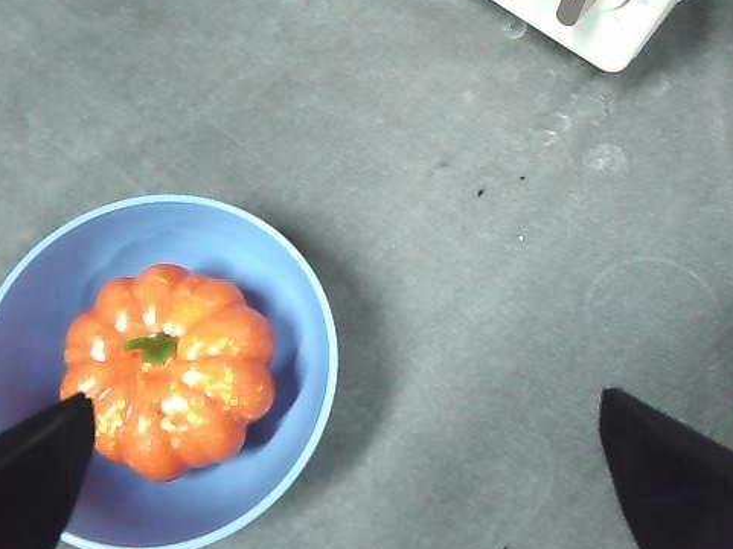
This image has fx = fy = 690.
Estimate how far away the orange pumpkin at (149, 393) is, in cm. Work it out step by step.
Physical size ≈ 7.8 cm
Opposite edges: (99, 451), (239, 290)
Apparent size = √((239 - 99)² + (451 - 290)²) = 213 px
Depth = focal length × physical size / apparent size = 690 × 7.8 / 213 = 25.3 cm
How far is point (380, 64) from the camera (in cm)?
36.6
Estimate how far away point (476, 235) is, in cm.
33.7
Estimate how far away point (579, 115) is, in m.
0.360
